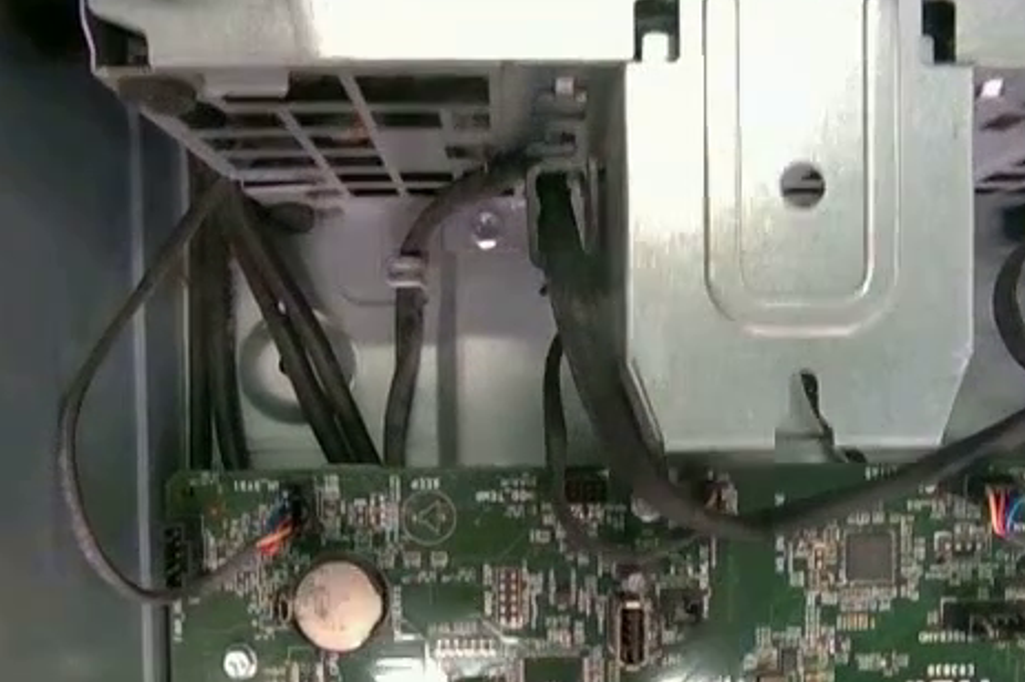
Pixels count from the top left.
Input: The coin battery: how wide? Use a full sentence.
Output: For the coin battery, the width is 21 millimetres.
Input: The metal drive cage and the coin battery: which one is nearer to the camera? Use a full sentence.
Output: Checking the metal drive cage against the coin battery, the one with less depth is the metal drive cage.
